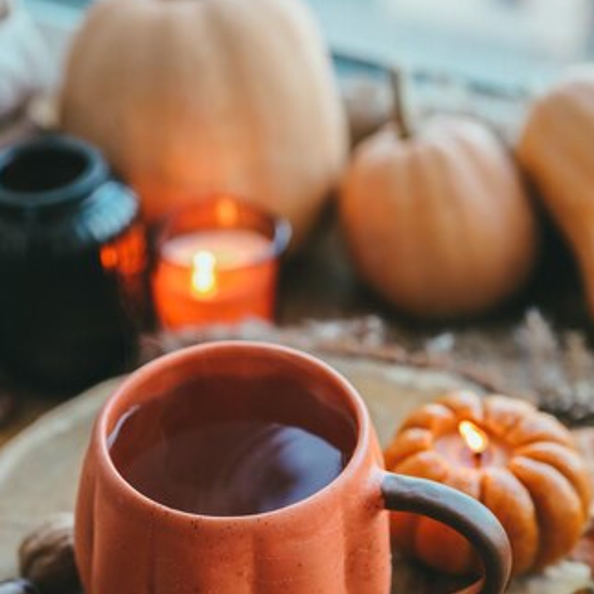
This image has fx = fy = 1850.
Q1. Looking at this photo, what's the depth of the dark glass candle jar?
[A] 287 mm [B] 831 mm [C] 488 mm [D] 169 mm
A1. B

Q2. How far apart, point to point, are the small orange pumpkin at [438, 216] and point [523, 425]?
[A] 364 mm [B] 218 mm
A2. B

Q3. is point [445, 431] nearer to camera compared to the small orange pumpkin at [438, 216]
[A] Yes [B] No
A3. A

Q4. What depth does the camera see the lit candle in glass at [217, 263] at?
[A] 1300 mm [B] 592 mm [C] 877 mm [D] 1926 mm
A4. C

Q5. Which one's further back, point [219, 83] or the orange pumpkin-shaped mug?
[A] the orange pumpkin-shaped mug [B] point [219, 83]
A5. B

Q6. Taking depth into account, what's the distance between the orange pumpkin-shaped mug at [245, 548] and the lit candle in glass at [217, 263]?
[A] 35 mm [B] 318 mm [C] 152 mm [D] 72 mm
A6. B

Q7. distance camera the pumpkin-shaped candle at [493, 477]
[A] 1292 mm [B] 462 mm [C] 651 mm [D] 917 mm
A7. C

